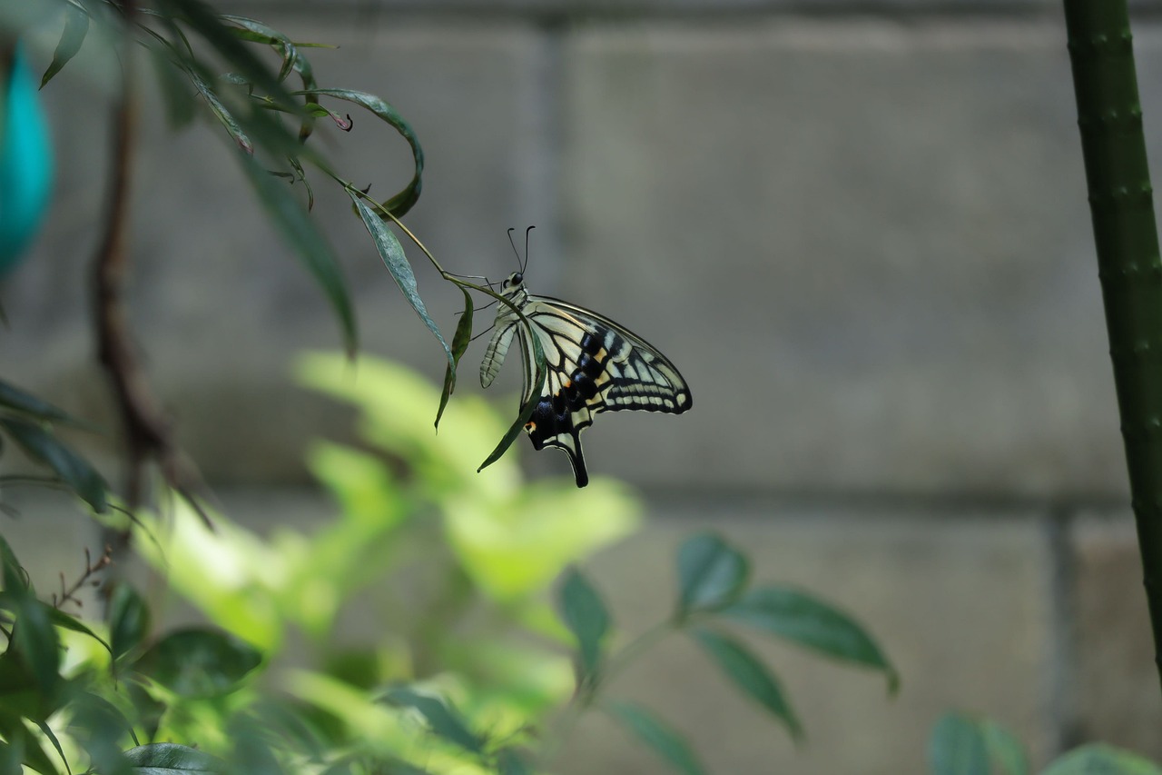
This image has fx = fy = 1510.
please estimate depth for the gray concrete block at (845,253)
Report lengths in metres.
Roughly 0.592 m.

